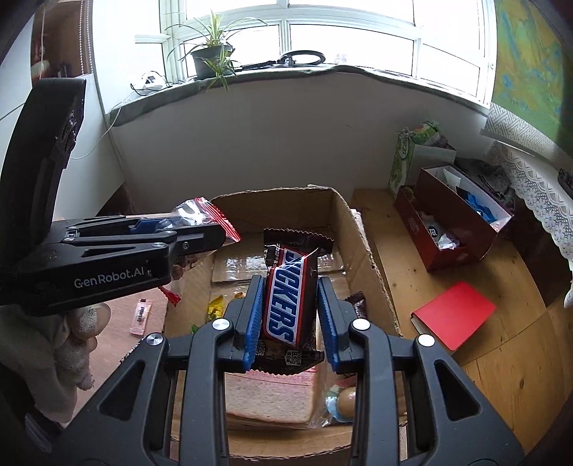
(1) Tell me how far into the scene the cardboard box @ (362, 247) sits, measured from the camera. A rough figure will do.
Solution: roughly 8 inches
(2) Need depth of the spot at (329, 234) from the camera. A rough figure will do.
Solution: roughly 11 inches
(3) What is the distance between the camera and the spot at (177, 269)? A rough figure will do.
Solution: roughly 6 inches
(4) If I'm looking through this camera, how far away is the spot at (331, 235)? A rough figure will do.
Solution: roughly 11 inches
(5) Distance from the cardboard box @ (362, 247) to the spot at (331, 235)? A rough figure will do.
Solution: roughly 3 inches
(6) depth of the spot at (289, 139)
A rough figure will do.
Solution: roughly 27 inches
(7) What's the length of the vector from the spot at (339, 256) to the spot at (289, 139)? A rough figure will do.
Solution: roughly 21 inches
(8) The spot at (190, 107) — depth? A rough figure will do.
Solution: roughly 23 inches
